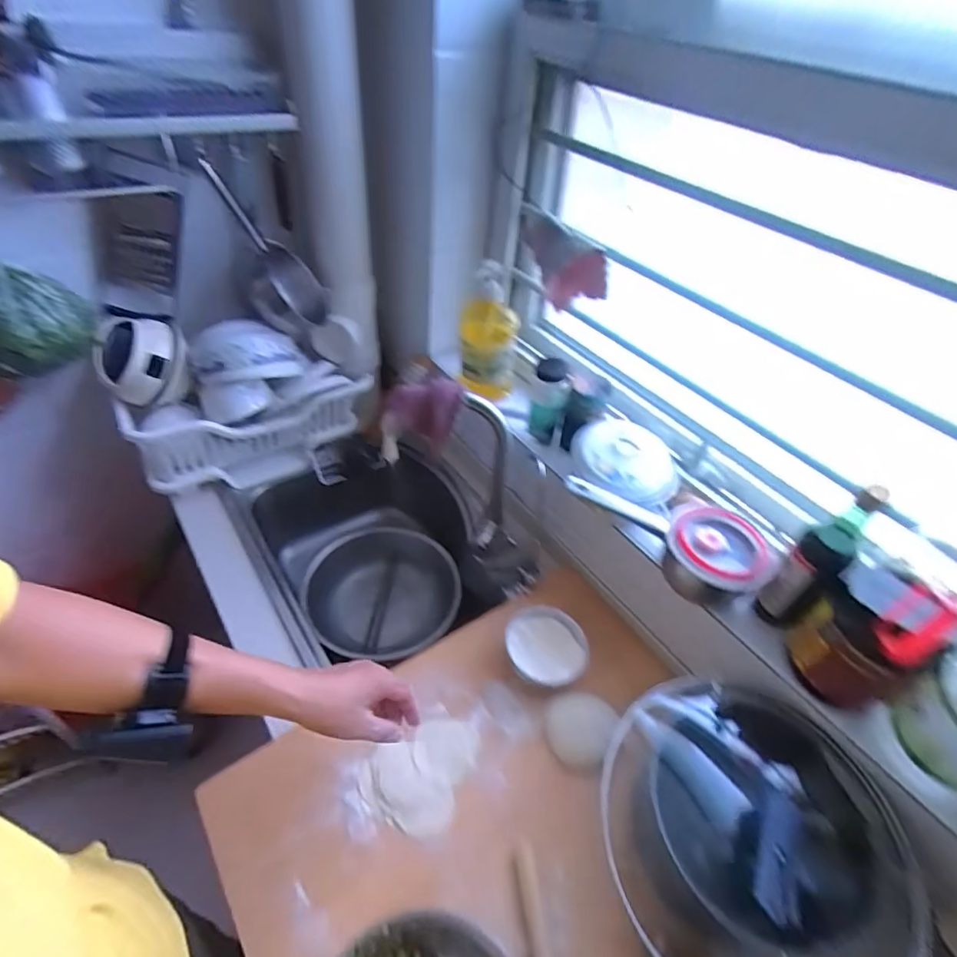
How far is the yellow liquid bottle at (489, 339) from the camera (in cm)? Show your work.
Opposite edges: (497, 263), (480, 395)
True size ≈ 25.3 cm
Size in pixels = √((497 - 480)² + (395 - 263)²) = 133 px
Focal length ≈ 520 px
Depth = focal length × true size / size in pixels = 520 × 25.3 / 133 = 98.9 cm
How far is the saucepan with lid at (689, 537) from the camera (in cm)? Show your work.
Opposite edges: (571, 475), (707, 604)
True size ≈ 26.9 cm
Size in pixels = √((707 - 571)² + (604 - 475)²) = 187 px
Depth = focal length × true size / size in pixels = 520 × 26.9 / 187 = 74.8 cm
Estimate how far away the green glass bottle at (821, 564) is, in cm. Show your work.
Opposite edges: (876, 485), (768, 623)
True size ≈ 21.5 cm
Size in pixels = √((876 - 768)² + (623 - 485)²) = 175 px
Depth = focal length × true size / size in pixels = 520 × 21.5 / 175 = 63.9 cm
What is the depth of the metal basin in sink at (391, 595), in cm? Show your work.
Opposite edges: (300, 595), (462, 595)
True size ≈ 35.8 cm
Size in pixels = 462 - 300 = 162 px
Depth = focal length × true size / size in pixels = 520 × 35.8 / 162 = 114.9 cm
